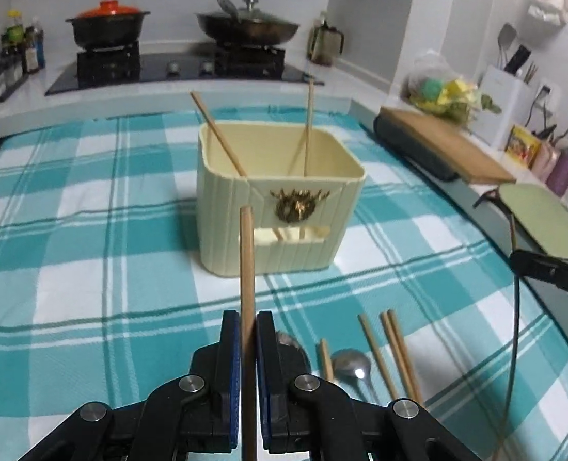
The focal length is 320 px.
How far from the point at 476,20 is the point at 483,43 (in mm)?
82

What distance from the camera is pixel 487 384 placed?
11.01 inches

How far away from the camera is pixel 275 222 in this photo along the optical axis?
29.8 centimetres

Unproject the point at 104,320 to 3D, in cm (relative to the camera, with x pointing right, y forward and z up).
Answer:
(-16.8, 25.8, -8.6)

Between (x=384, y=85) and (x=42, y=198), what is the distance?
39.53 inches

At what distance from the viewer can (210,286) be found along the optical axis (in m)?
0.319

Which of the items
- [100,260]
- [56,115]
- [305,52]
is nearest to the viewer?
[100,260]

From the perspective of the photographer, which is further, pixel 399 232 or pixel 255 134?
pixel 399 232

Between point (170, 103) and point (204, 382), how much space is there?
2.210 feet

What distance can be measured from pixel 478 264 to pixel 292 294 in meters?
0.324

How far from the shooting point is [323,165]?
0.389 metres

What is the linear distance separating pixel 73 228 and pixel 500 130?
1.083m

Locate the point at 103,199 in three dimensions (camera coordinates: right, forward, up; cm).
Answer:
(-24.8, 38.8, 4.5)

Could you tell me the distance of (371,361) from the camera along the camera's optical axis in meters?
0.288

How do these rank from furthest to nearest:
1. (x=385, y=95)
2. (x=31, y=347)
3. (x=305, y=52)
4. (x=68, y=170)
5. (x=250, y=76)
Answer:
(x=305, y=52) → (x=385, y=95) → (x=250, y=76) → (x=68, y=170) → (x=31, y=347)

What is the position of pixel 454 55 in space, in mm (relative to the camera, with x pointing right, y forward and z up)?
(597, 850, 586)

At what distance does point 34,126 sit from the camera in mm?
498

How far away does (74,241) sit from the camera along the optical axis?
32.0cm

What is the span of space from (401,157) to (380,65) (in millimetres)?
469

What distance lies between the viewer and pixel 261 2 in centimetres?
101.5

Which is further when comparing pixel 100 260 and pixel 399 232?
pixel 399 232

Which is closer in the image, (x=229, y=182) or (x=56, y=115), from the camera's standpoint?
(x=229, y=182)

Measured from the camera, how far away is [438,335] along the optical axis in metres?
0.324
